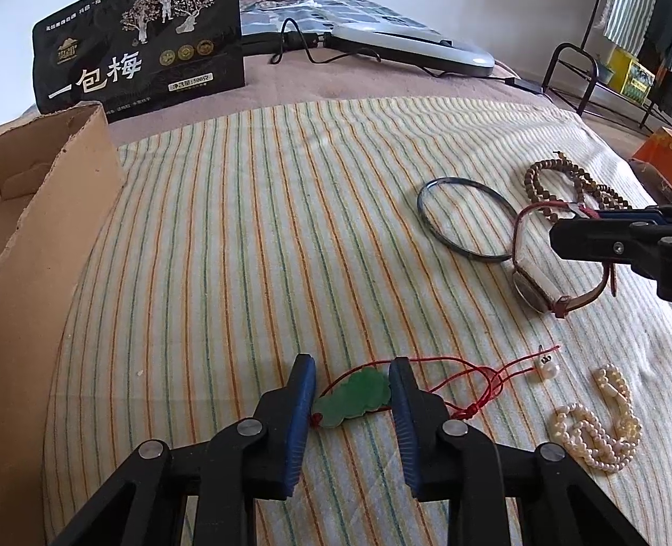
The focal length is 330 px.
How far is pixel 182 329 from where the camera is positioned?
0.427ft

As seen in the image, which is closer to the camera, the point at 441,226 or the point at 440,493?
the point at 440,493

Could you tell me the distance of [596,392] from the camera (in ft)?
0.397

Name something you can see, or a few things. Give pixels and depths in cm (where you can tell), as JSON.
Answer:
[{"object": "green jade pendant", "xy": [354, 399], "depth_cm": 11.4}, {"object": "black snack bag", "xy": [141, 69], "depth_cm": 23.8}, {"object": "pearl earring", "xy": [548, 371], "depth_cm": 12.4}, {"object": "pearl strand", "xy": [598, 437]}, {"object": "cardboard box", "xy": [2, 293]}]

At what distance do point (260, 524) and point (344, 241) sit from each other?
0.435 ft

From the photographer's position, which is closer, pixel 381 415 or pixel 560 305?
pixel 381 415

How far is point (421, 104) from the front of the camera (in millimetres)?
275

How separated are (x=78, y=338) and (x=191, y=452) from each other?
10.4 cm

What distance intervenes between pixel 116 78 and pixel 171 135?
0.126m

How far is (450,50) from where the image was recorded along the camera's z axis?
0.329 meters

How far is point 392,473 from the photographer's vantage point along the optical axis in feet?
0.334

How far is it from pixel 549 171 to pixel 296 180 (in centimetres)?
21.2

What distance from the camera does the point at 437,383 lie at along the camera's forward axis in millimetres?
124

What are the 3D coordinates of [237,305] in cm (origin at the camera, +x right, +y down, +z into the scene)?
(-4.3, 1.4, 13.9)

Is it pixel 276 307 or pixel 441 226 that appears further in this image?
pixel 441 226

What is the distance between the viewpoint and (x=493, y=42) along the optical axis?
136.9 cm

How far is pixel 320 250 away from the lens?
0.525 feet

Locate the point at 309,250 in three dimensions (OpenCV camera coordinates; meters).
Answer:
(-0.013, -0.011, 0.160)
